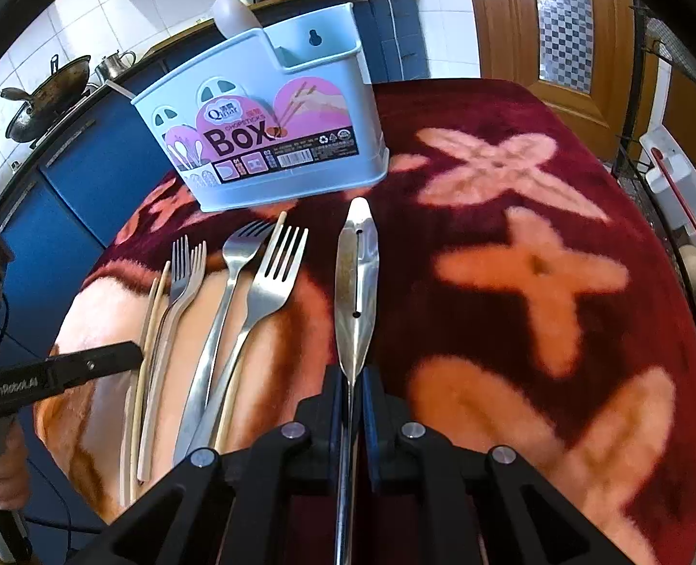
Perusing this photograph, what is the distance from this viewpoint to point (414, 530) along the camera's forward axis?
78mm

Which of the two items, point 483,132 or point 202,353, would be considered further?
point 483,132

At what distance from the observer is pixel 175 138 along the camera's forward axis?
0.642 feet

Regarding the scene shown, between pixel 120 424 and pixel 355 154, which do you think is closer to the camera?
pixel 120 424

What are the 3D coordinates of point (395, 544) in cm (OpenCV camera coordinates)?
(1.7, 9.5, 7.5)

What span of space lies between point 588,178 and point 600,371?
0.171m

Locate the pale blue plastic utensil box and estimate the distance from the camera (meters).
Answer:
(271, 133), 0.190 meters

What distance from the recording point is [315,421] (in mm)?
82

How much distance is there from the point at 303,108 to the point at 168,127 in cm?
12.0

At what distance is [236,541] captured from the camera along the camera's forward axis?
1.48 inches

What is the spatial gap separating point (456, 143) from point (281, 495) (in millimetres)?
274

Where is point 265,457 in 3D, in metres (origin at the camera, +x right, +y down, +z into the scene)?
(-0.021, 0.045, 0.065)

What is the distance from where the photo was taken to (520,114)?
0.827ft

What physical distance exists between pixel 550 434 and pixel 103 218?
32.90 inches

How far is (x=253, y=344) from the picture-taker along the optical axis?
0.146 meters

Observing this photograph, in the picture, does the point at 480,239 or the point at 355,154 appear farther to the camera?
the point at 355,154

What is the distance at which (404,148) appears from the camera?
243 mm

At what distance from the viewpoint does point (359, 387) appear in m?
0.109
